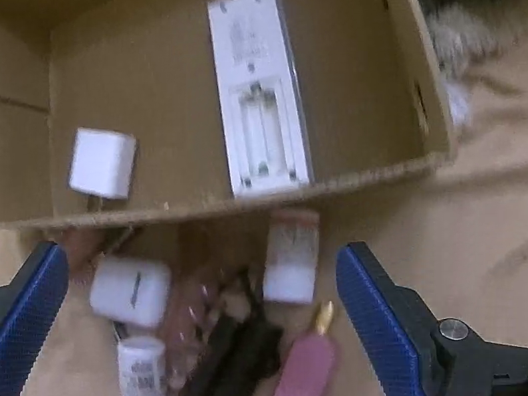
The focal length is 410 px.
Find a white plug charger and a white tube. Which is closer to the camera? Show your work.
White plug charger: at (102, 171), depth ≈ 26.4 cm
White tube: at (292, 257), depth ≈ 19.4 cm
Depths: 19.4 < 26.4
Closer to the camera: white tube
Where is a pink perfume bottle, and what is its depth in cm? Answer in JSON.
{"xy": [304, 370], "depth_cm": 17.2}
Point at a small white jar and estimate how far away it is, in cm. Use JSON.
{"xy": [142, 377], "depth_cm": 19.0}
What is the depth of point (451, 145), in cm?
11.1
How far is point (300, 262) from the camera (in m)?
0.19
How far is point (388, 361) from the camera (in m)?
0.07
